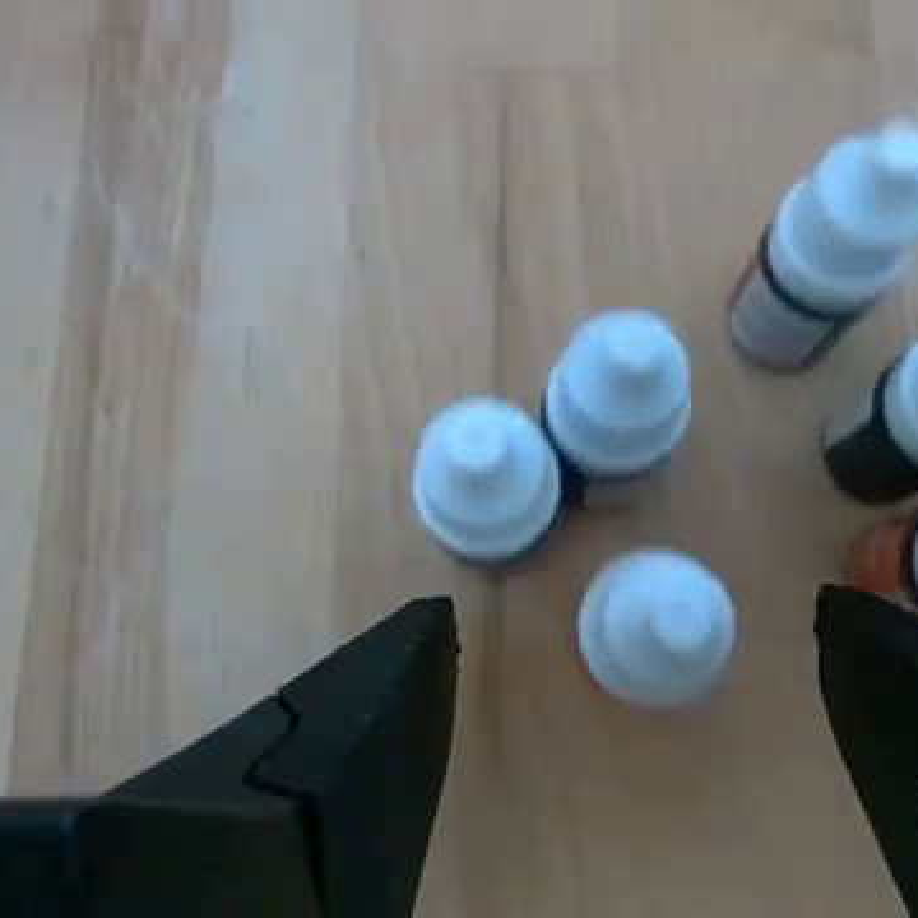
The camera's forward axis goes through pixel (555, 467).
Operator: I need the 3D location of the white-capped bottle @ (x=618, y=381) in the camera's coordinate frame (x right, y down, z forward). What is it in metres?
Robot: (0.007, -0.009, 0.090)
